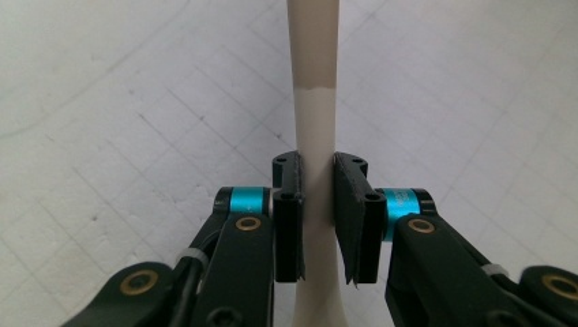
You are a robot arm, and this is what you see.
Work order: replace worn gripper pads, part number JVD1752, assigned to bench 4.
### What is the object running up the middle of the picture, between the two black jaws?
It is a long, thin, pale rod-like object that is darker at the top.

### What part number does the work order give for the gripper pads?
The part number given is JVD1752.

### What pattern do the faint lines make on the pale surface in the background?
a grid of crossing lines

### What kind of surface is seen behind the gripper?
It is a flat, pale grey or whitish surface with thin lines on it.

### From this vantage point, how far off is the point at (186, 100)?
156 millimeters

